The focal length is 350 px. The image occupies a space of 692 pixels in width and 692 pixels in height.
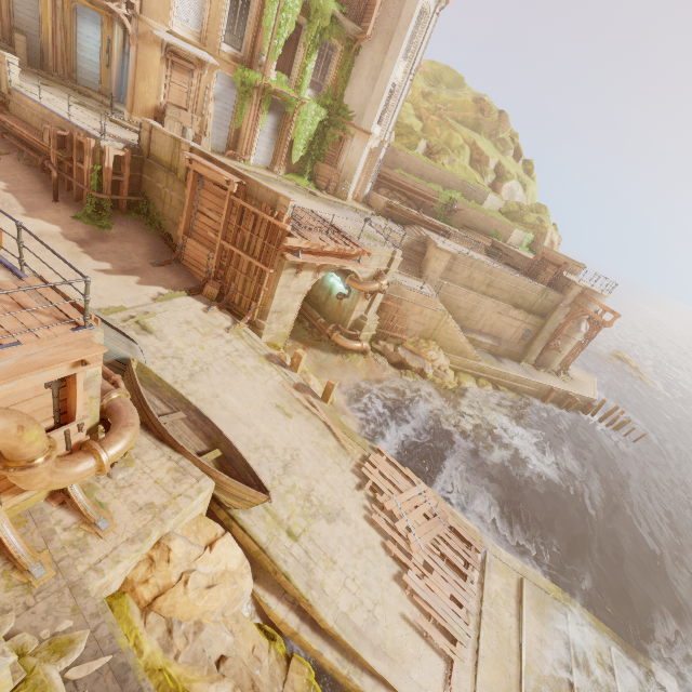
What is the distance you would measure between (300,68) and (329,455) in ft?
71.6

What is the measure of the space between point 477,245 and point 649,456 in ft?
73.8

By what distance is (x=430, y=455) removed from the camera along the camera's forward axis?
17531mm

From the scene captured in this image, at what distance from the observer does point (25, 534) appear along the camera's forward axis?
6051 mm

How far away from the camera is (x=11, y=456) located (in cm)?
487

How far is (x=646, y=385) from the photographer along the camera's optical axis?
147 ft

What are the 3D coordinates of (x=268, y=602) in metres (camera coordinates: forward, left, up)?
(8.62, 1.93, -6.40)

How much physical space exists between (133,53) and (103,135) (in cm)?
554

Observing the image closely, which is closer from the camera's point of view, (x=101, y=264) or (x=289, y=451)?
(x=289, y=451)

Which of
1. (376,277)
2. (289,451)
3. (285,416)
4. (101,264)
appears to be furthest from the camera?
(376,277)

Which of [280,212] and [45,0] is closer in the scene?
[280,212]

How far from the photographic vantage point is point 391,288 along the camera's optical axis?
66.7ft

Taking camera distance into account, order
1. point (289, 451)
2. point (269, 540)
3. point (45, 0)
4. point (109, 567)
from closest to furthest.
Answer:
point (109, 567) < point (269, 540) < point (289, 451) < point (45, 0)

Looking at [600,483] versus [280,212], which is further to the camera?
[600,483]

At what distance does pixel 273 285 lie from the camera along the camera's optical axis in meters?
14.4

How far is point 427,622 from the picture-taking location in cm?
974

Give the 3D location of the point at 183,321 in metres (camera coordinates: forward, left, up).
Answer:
(13.23, 6.22, 0.93)

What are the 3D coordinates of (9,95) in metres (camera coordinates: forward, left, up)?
(15.10, 14.70, 10.93)

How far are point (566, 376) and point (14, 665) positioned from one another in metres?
33.8

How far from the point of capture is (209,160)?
14016 mm

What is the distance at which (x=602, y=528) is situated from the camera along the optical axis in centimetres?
1856

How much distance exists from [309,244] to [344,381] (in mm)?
8096

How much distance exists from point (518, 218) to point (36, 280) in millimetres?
35483
